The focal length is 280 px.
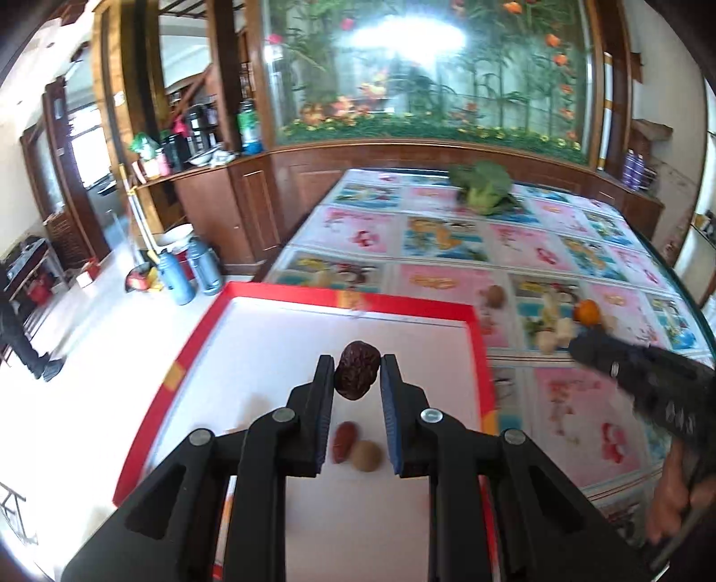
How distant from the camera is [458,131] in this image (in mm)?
1101

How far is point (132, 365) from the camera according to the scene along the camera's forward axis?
3.698 feet

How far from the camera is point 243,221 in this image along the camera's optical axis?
139.6 centimetres

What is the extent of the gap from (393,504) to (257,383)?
0.15 meters

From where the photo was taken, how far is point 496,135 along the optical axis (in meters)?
1.07

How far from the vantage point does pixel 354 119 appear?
1145 mm

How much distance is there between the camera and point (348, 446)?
166 millimetres

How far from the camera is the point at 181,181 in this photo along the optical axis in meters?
1.24

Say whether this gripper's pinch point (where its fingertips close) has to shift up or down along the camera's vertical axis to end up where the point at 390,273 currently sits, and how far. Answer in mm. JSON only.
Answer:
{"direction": "up", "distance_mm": 62}

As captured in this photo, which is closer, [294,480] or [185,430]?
[294,480]

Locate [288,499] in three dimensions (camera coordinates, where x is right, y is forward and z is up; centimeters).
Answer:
(-4.5, 14.4, -13.7)

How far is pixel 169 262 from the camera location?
131.7cm

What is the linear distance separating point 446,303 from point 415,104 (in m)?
1.26

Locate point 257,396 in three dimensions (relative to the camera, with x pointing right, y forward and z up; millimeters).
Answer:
(-80, 206, -84)

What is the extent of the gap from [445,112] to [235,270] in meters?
1.49

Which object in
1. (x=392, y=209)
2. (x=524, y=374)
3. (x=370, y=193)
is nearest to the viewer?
(x=524, y=374)

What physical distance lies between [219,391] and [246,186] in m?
1.35

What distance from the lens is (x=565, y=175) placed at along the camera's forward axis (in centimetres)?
103.0

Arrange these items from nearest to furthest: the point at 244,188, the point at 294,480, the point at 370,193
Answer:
the point at 294,480 → the point at 370,193 → the point at 244,188

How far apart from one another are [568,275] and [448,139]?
109.2 cm

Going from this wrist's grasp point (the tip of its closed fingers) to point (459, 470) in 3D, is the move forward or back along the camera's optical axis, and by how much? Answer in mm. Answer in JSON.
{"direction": "back", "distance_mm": 76}

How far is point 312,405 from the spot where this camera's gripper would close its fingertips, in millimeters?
48

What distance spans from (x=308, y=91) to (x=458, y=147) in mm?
788

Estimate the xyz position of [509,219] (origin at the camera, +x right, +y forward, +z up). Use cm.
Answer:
(28.8, 44.4, 14.2)

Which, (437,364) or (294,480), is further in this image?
(437,364)

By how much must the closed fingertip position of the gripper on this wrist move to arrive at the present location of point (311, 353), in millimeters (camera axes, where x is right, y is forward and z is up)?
(-39, 112, -17)

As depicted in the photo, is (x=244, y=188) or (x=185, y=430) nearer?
(x=185, y=430)
